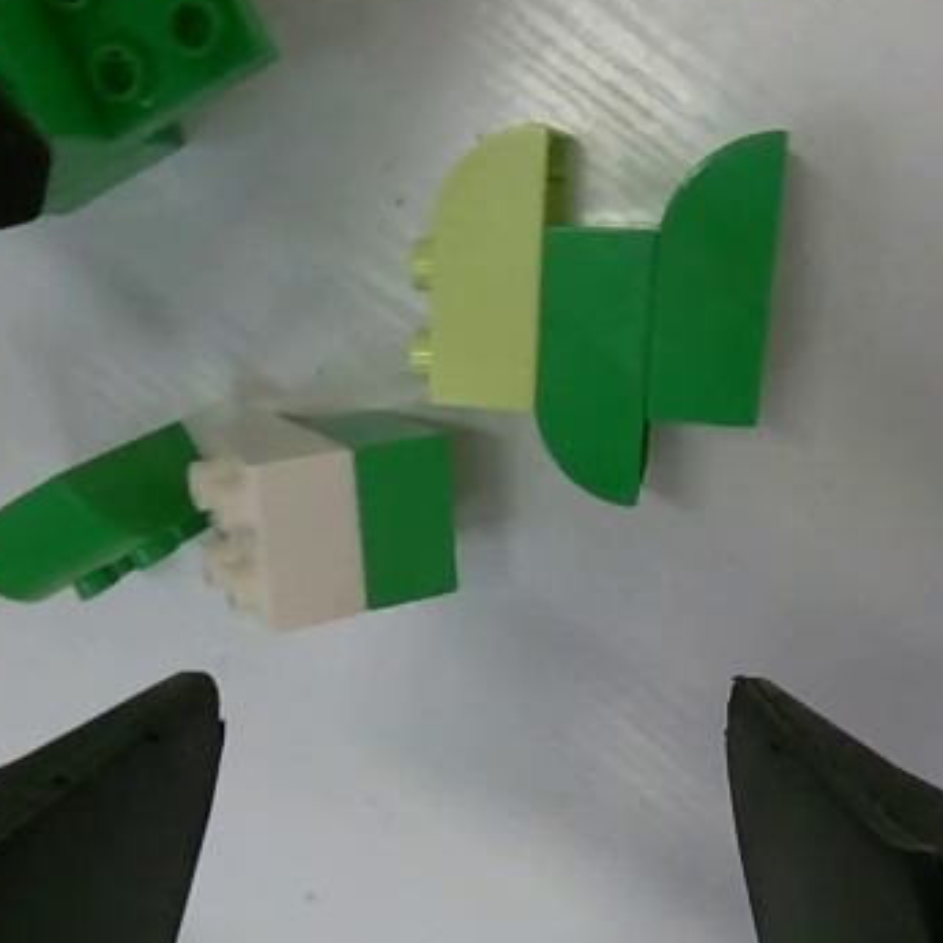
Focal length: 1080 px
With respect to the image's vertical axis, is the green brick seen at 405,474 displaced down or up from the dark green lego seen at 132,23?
Down.
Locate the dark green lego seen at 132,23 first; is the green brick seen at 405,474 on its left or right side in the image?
Right.
